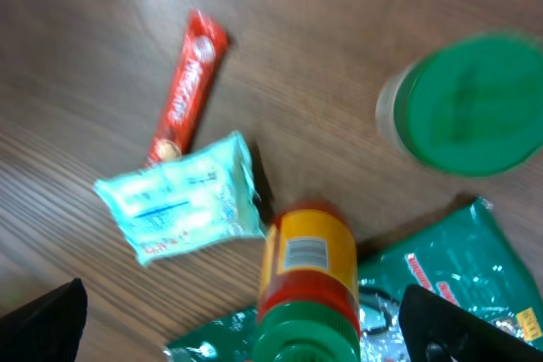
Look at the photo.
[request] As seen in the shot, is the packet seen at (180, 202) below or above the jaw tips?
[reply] above
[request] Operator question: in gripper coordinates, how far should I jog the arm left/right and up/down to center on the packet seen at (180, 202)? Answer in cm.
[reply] 4.9 cm left, then 4.8 cm down
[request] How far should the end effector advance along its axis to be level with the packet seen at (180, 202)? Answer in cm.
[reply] about 14.7 cm
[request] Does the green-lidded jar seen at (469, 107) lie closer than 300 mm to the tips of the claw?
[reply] yes
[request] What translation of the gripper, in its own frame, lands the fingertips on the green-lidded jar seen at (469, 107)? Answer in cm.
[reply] 10.6 cm right, then 3.9 cm up, then 8.1 cm forward
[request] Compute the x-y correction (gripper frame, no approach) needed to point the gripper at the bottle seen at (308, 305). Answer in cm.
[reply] 2.5 cm right, then 2.6 cm down
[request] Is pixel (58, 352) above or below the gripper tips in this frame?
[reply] below
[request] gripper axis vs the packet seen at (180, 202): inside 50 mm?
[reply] no
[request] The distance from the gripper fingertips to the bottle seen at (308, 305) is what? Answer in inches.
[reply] about 1.7 in
